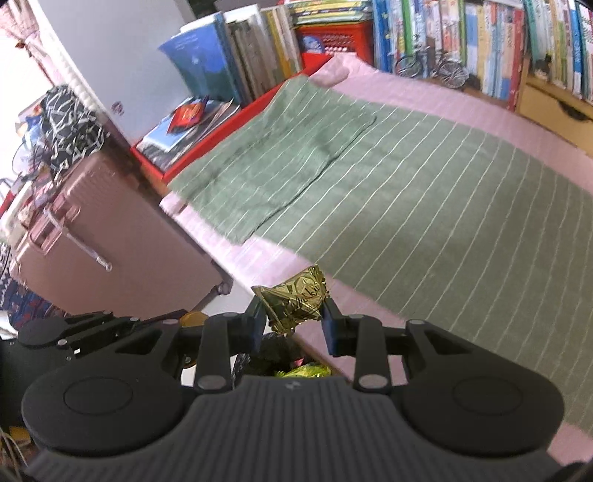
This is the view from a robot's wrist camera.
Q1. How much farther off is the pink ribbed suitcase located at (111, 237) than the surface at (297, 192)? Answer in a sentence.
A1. The distance from the camera to the pink ribbed suitcase located at (111, 237) exceeds that to the surface at (297, 192) by 26.0 centimeters.

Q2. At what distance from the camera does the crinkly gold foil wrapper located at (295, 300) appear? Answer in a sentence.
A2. The crinkly gold foil wrapper located at (295, 300) lies at roughly 13.4 centimeters from the camera.

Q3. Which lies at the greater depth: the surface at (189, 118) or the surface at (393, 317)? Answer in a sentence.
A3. When the surface at (189, 118) and the surface at (393, 317) are compared by camera distance, the farther is the surface at (189, 118).

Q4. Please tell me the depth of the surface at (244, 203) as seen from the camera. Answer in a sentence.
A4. Along the camera's viewing axis, the surface at (244, 203) is 43.0 centimeters out.

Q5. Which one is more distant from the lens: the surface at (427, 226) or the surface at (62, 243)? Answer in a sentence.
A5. Comparing the surface at (62, 243) and the surface at (427, 226), the more distant object is the surface at (62, 243).

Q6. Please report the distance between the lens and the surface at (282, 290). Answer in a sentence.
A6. The range from the camera to the surface at (282, 290) is 13.5 centimeters.

